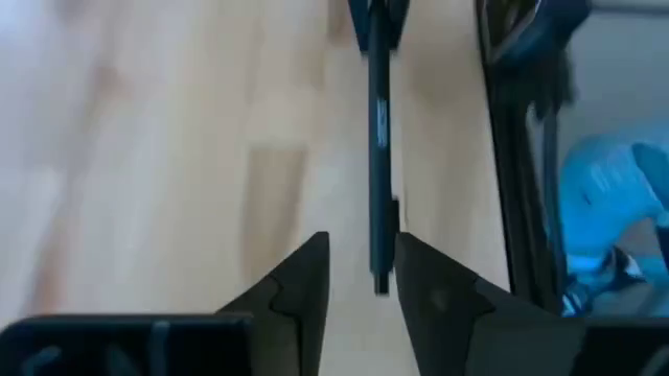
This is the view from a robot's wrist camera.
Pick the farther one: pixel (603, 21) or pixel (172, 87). pixel (603, 21)
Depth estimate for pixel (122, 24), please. 0.188m
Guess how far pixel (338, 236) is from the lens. 0.159m
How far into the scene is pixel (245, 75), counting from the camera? 0.183m
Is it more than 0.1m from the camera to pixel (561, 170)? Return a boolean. true
